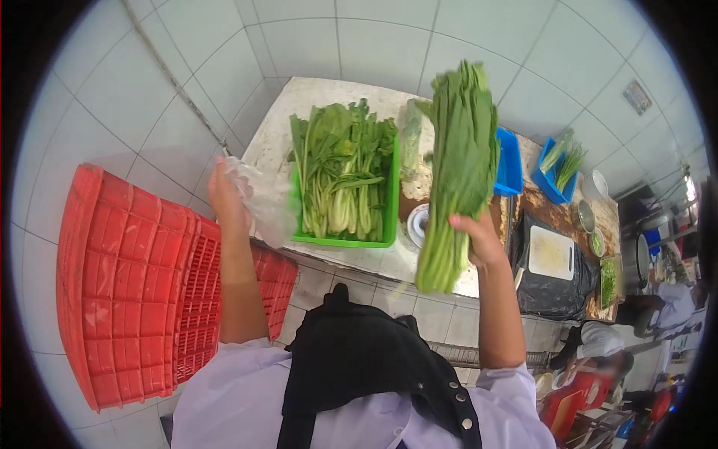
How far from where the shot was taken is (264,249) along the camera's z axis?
97.9 centimetres

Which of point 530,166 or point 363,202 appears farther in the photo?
point 530,166

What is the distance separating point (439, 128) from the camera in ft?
1.00

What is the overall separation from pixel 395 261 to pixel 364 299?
94.9 centimetres

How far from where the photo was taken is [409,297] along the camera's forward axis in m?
1.58

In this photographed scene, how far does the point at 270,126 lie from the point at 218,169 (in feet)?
2.10

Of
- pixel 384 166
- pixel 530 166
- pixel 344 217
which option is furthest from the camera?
pixel 530 166

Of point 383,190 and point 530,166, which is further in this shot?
point 530,166

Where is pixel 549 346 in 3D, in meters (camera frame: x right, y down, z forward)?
(1.635, 0.996, 1.348)

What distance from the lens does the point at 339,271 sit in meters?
1.59

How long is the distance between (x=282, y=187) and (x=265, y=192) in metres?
0.08

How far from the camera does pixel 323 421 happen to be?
16.0 cm

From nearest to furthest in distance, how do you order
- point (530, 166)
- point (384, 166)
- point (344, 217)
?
point (344, 217) < point (384, 166) < point (530, 166)

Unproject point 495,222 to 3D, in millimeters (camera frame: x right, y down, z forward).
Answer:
(507, -43, 785)

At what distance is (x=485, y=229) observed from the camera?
1.088 feet

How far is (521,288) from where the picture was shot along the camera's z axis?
71.3 centimetres

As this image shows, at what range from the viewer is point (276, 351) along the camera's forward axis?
0.27 metres

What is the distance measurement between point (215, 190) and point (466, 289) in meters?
0.77

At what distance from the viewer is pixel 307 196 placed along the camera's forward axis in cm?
68.7

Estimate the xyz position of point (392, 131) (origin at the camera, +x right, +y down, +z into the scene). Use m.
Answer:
(0.089, -0.318, 0.668)

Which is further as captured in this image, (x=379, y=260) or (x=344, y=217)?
(x=379, y=260)

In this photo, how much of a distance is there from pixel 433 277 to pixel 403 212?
17.59 inches

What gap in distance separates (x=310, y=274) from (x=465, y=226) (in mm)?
1447
